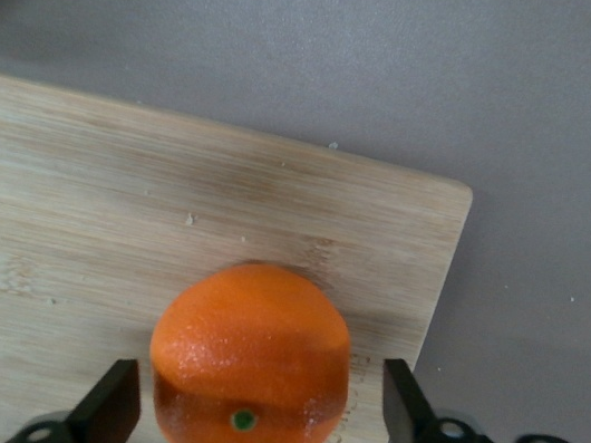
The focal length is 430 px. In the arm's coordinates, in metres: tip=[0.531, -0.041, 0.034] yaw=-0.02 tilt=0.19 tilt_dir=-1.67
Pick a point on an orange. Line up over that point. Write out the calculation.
Orange: pixel (250, 353)
Where the gripper would land: (261, 370)
Offset right in the image ≈ 0.000 m
Offset up in the image ≈ 0.025 m
Image right, in the arm's axes = (cos(yaw), sin(yaw)) = (cos(-0.02), sin(-0.02)) = (1.000, -0.020)
Image up, in the arm's axes = (-sin(yaw), cos(yaw)) = (0.020, 1.000)
Move = offset right × image right + offset up × image up = 0.000 × (1.000, -0.020) + 0.025 × (0.020, 1.000) = (0.001, 0.025) m
New position = tip + move = (0.531, -0.041) + (0.001, 0.025) = (0.532, -0.016) m
Length of the move = √(0.001² + 0.025²) = 0.025 m
Lined up before moving (within 0.02 m)? 0.025 ≥ 0.02, so no
